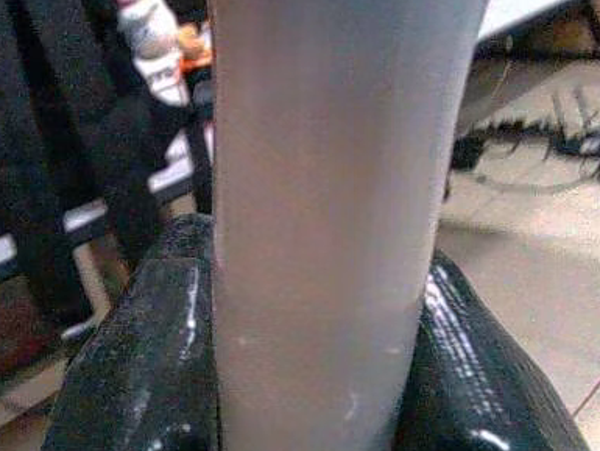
Q: Who's closer to the camera, the surface at [30, 280] or the surface at [444, 284]?
A: The surface at [444, 284]
Q: Is the surface at [5, 2] farther from the camera than the surface at [220, 320], or is it the other way around?
A: The surface at [5, 2]
Q: What's the straight distance from the surface at [30, 280] over to the surface at [444, 284] in centimeters? Roughly is fine. Don't use digits.
A: Fifty centimetres
Q: How far does the surface at [387, 390] lie from the point of view of this shot in centimeters? Roughly is fine. Don't use digits.
A: Six centimetres
Q: Guess how far the surface at [209, 365] is from the lens. (Unit: centimeters) Roughly is fine. Don't use digits.
A: Six centimetres
Q: Looking at this photo, what's the depth of the surface at [381, 292] in centimeters? Roughly is fine. Don't use digits.
A: Six centimetres
Q: What's the distance between the surface at [381, 292] and the surface at [209, 365] in centimeters? Roughly is fine. Don't use digits.
A: Two centimetres
